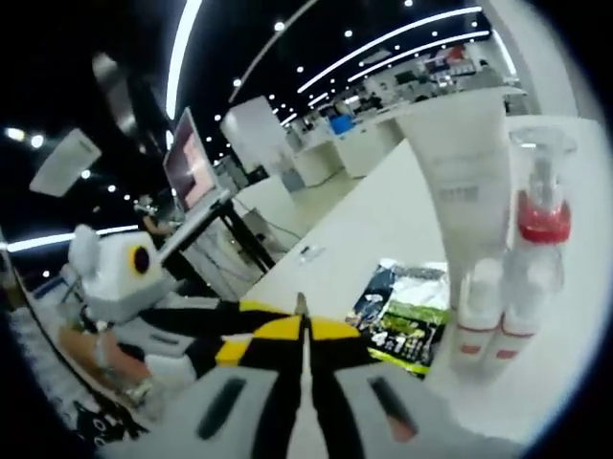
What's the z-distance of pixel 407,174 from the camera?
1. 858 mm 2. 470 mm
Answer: 2
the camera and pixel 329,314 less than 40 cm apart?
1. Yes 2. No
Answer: 1
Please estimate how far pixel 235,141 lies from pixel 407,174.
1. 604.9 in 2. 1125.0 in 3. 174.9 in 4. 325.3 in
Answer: 3
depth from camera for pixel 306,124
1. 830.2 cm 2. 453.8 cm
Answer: 2
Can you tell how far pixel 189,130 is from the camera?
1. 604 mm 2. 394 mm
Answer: 2
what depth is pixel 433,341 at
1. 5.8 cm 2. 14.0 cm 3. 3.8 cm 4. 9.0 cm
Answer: 2
